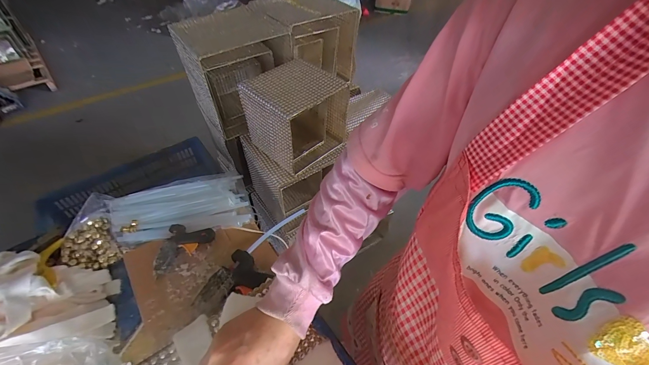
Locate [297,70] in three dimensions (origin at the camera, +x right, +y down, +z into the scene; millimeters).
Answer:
(-78, -327, 849)

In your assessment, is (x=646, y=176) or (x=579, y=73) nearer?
(x=646, y=176)

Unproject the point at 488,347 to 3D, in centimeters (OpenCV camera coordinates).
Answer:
(9.0, 9.1, 15.9)

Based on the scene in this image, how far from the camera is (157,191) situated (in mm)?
851

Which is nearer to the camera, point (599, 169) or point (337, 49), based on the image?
point (599, 169)

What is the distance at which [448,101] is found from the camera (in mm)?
277

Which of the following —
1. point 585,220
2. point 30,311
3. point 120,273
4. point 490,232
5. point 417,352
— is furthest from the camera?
point 120,273

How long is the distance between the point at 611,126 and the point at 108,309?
829 mm

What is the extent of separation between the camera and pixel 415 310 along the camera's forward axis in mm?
295

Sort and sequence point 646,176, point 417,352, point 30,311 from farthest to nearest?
point 30,311
point 417,352
point 646,176

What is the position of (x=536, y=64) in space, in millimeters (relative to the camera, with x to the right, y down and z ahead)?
(145, -81, 199)

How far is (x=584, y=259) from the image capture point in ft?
0.541

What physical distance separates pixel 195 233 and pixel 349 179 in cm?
53.8

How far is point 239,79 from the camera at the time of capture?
1.152m

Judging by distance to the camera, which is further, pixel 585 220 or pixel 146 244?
pixel 146 244

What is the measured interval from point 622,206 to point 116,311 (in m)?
0.832

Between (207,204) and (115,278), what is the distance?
275 mm

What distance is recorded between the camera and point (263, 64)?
39.99 inches

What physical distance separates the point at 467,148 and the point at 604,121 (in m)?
0.078

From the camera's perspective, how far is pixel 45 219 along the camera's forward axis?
145.6 cm

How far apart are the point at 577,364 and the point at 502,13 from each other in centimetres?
23.8

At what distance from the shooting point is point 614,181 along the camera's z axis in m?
0.158

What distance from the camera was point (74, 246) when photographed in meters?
0.728
